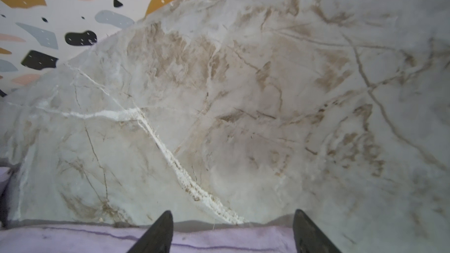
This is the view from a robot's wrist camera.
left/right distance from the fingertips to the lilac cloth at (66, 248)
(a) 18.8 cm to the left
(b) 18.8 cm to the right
a
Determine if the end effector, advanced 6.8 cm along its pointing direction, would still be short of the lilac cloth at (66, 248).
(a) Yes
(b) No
b
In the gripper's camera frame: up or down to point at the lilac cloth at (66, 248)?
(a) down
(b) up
a
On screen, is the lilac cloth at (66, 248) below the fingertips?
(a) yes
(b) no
a
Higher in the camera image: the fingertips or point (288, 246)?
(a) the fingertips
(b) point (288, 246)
a
